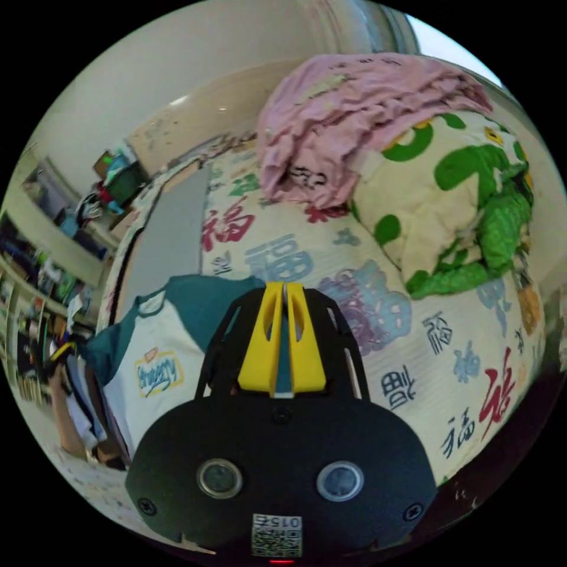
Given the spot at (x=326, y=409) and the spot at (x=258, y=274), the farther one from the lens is the spot at (x=258, y=274).
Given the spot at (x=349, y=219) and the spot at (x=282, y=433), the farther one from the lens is the spot at (x=349, y=219).
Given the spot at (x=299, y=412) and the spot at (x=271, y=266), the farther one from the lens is the spot at (x=271, y=266).
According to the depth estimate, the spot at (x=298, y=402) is 1.9 inches from the camera.
